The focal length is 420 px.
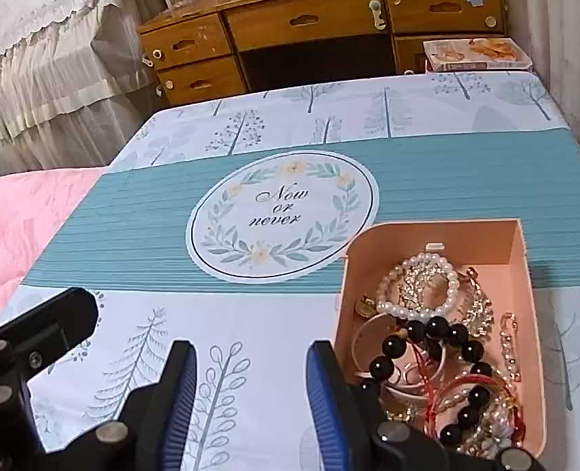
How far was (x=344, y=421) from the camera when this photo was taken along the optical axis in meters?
0.084

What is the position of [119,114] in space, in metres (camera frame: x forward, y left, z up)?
(1.429, 0.631, 0.461)

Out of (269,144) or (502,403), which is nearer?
(502,403)

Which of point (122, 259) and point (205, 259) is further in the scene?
point (122, 259)

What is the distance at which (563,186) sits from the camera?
35.3cm

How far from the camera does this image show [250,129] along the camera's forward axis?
58.6cm

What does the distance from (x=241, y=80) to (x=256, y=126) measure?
835 millimetres

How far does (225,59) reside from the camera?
1.284 meters

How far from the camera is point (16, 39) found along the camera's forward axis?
1.397 metres

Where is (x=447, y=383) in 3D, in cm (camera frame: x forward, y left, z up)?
(22.7, -9.6, -8.8)

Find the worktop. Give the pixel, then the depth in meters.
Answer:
[249,388], 0.288 meters

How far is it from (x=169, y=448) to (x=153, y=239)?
0.397 m

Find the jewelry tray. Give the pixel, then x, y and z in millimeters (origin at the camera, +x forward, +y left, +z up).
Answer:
[443, 238], at (303, -117, -2)

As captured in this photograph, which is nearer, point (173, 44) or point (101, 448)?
point (101, 448)

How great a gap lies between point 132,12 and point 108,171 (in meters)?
1.075

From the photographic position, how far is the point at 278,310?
1.099ft

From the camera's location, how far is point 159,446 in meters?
0.073

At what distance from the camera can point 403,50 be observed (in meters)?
1.110

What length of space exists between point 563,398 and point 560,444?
3.2 cm
